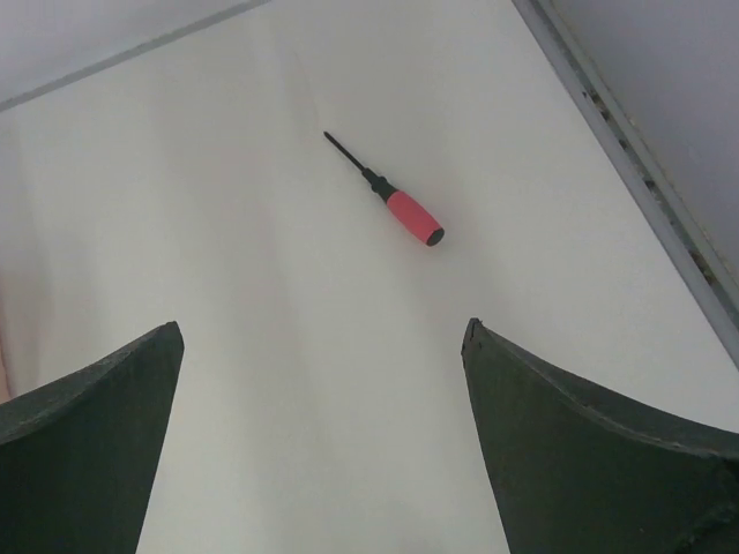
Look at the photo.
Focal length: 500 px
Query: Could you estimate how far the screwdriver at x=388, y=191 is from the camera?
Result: 430 millimeters
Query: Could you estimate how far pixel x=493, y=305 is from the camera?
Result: 395 millimeters
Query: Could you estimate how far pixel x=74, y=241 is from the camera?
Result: 460 millimeters
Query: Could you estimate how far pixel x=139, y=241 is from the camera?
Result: 450 millimeters
